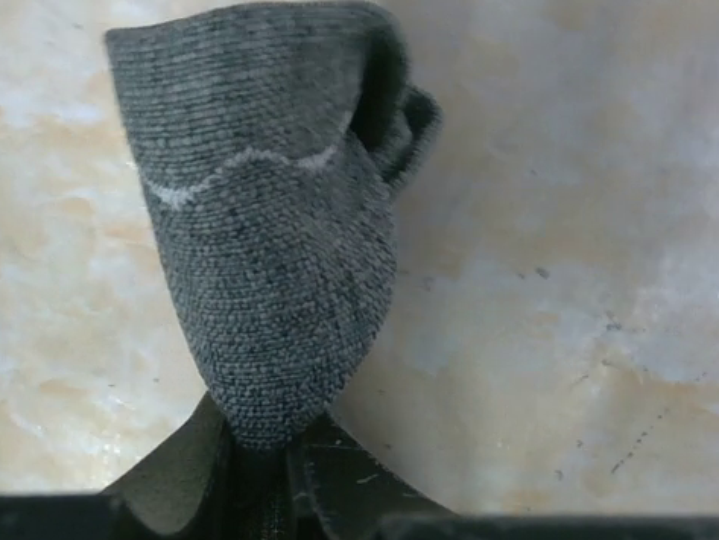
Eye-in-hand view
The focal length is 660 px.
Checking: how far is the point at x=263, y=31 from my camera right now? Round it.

0.10 meters

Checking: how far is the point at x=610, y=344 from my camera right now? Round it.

0.17 meters

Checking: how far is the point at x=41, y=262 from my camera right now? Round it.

0.20 meters

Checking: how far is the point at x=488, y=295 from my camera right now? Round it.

0.18 meters

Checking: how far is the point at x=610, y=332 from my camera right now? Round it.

0.17 meters

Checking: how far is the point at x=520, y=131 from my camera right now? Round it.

0.16 meters

